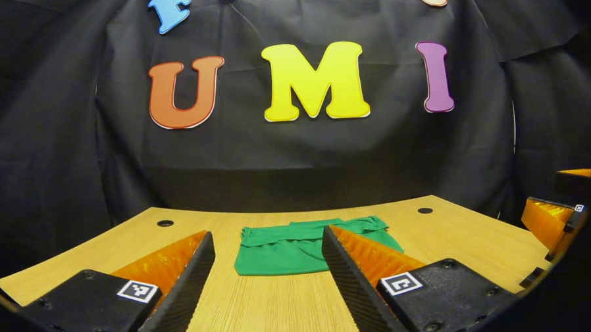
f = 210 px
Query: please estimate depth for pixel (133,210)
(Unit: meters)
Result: 0.64 meters
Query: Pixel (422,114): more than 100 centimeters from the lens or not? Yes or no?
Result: No
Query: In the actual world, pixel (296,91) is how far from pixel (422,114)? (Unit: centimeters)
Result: 46 centimeters
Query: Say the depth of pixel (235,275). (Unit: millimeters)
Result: 370 millimeters
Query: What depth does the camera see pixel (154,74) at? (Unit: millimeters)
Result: 574 millimeters
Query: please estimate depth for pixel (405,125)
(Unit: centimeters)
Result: 64 centimeters
